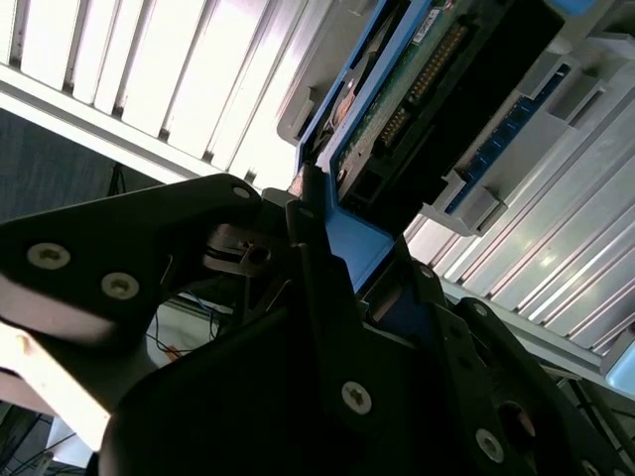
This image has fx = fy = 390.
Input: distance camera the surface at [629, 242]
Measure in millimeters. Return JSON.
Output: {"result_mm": 380}
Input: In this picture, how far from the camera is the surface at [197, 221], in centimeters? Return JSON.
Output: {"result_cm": 9.4}
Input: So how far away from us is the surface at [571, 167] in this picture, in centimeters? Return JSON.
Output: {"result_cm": 33.9}
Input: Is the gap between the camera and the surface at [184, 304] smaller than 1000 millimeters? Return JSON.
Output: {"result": false}
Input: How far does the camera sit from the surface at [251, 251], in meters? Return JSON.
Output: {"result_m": 0.107}
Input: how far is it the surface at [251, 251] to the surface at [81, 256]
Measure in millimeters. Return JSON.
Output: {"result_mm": 45}
